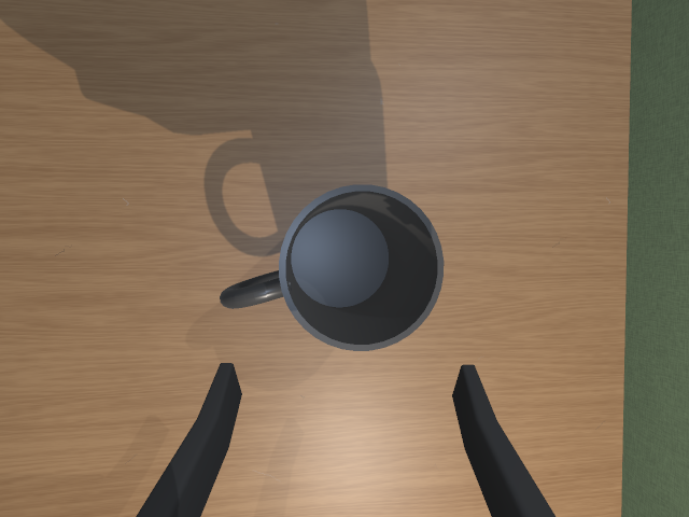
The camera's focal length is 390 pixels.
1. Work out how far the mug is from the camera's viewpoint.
The mug sits 27.7 centimetres from the camera.
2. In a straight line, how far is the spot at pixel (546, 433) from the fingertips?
Measured from the fingertips, the spot at pixel (546, 433) is 24.4 centimetres away.
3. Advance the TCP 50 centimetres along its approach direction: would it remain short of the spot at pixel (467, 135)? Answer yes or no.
No
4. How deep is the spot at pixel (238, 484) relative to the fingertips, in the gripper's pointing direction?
The approach depth from the fingertips to the spot at pixel (238, 484) is about 3.3 centimetres.
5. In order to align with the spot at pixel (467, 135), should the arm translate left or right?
The spot at pixel (467, 135) lies to the gripper's right.
